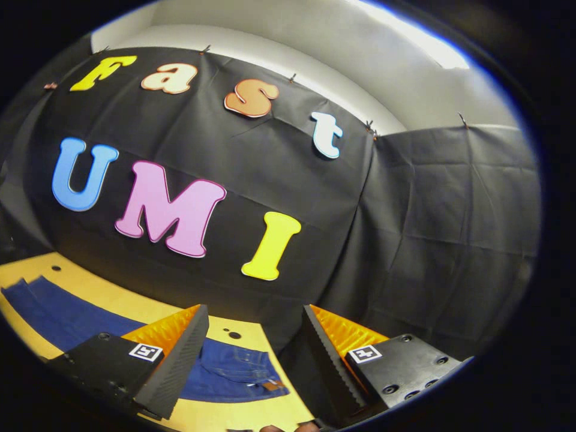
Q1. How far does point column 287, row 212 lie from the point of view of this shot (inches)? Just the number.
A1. 29.9

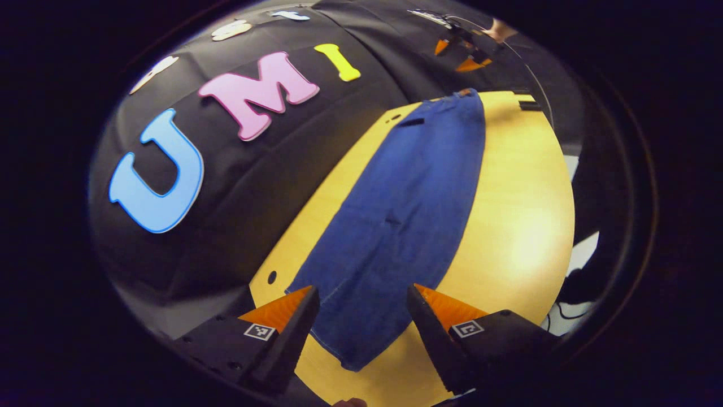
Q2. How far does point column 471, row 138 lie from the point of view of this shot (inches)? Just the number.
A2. 13.3

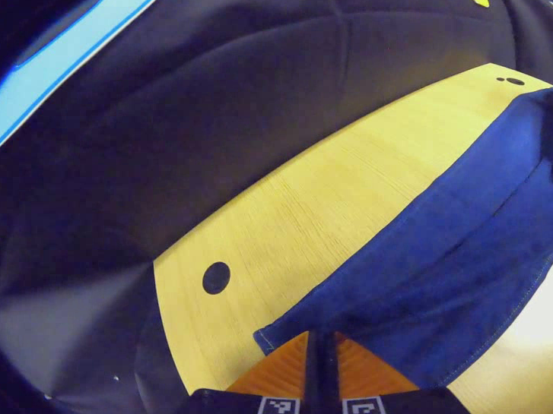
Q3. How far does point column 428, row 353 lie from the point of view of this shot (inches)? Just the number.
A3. 6.1

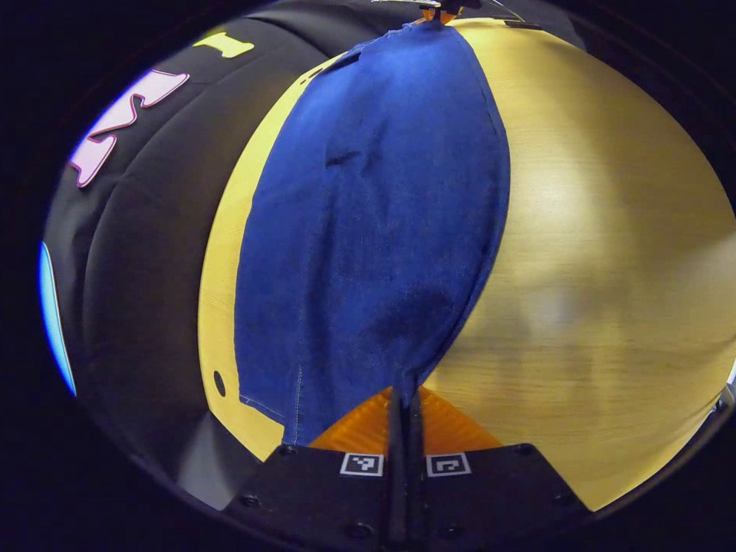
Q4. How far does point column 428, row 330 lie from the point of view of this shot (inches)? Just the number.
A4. 5.5

